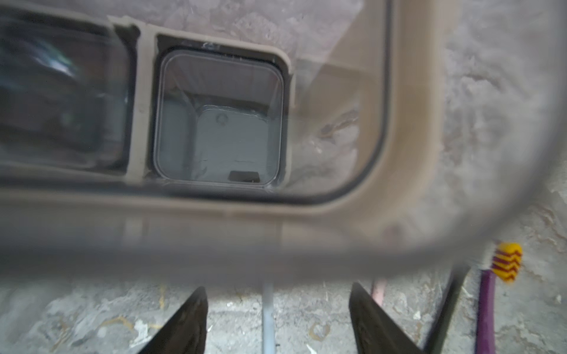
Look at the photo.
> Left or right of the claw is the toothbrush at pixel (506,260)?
Horizontally, the toothbrush at pixel (506,260) is offset from the gripper to the right.
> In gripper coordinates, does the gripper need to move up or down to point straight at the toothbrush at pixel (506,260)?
In the gripper's frame, the vertical direction toward the toothbrush at pixel (506,260) is down.
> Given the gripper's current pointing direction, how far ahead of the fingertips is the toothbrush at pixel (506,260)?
Measured along the approach axis, the fingertips are short of the toothbrush at pixel (506,260) by 38 millimeters.
